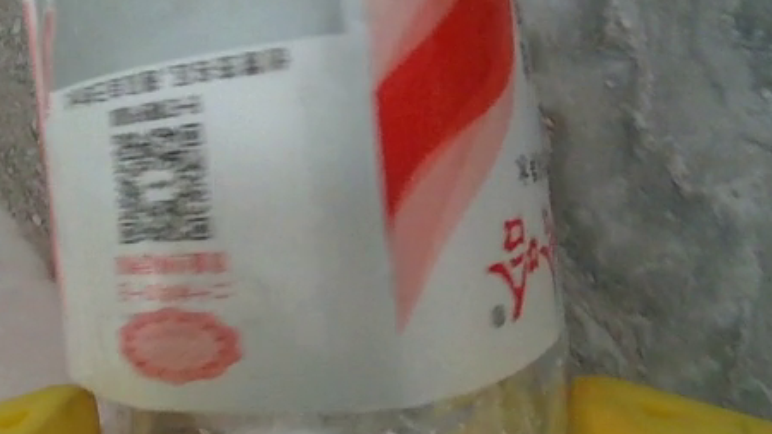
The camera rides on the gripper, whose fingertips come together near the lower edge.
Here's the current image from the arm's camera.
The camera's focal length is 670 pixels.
Measured from the fingertips, the red-and-white label located at [289, 144] is 4.7 centimeters away.
